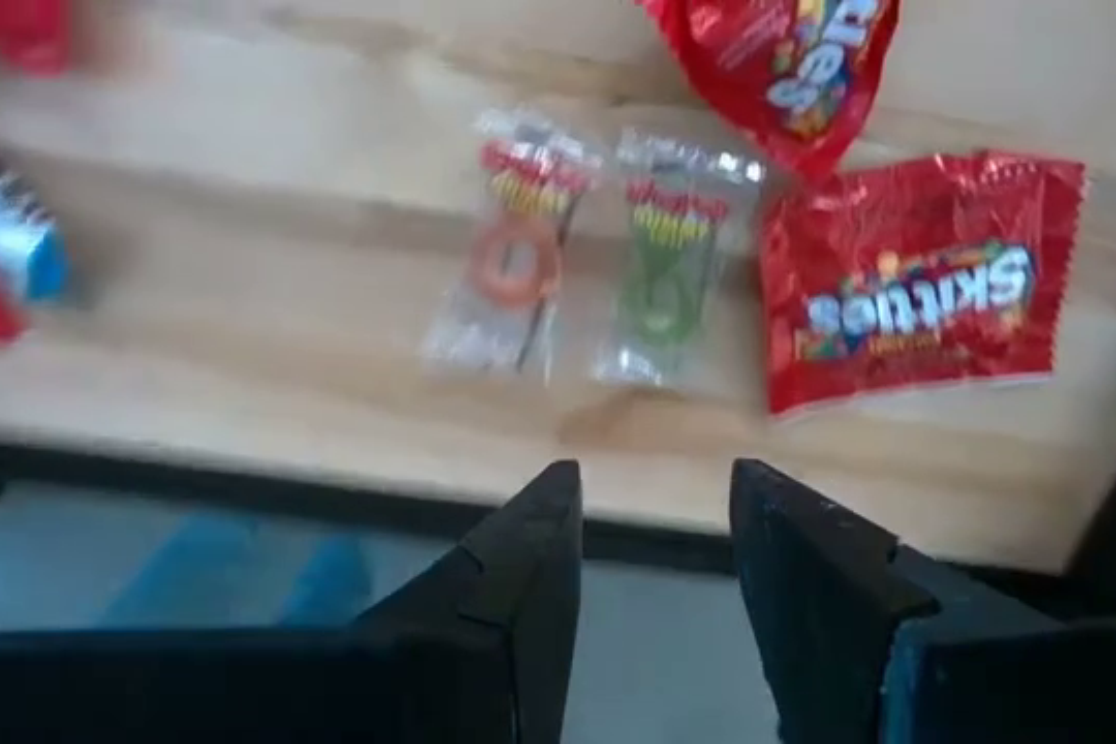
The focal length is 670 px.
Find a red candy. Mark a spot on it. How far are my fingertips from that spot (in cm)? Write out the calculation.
Where the fingertips would meet: at (668, 488), depth ≈ 10.9 cm
Red candy: at (912, 251), depth ≈ 18.0 cm
Ahead = object depth − fingertip depth = 18.0 − 10.9 = 7.1 cm
Right of the fingertips ≈ 7.3 cm
Down from the fingertips ≈ -5.2 cm
Distance = √(ahead² + right² + down²) = √(7.1² + 7.3² + (-5.2)²) = 11.4 cm
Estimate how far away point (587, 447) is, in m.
0.217
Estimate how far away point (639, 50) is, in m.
0.164
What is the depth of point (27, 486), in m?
0.230
